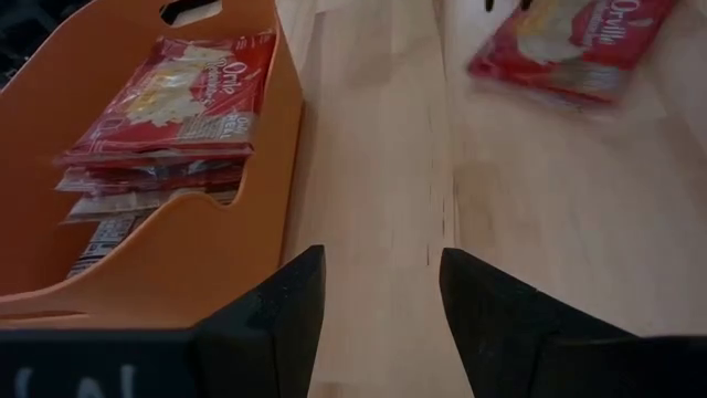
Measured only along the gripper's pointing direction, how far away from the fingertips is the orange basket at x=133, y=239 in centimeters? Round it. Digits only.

2

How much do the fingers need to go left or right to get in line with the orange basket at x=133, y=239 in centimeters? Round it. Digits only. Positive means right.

-9

